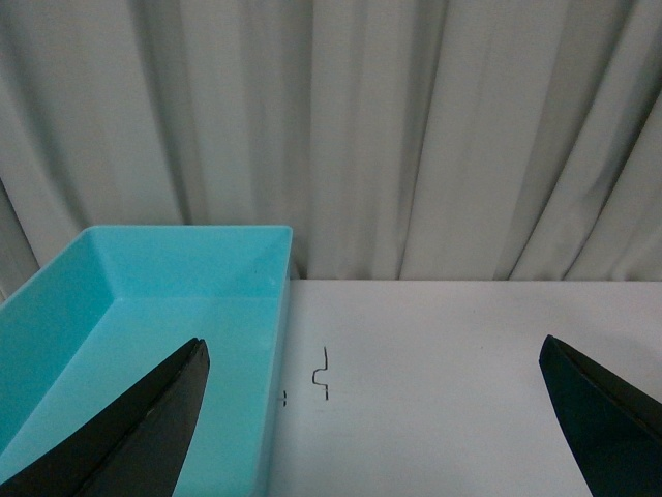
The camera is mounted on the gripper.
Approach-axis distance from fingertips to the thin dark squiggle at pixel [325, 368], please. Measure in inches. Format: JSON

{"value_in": 9.3}

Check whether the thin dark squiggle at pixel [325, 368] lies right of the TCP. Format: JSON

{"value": false}

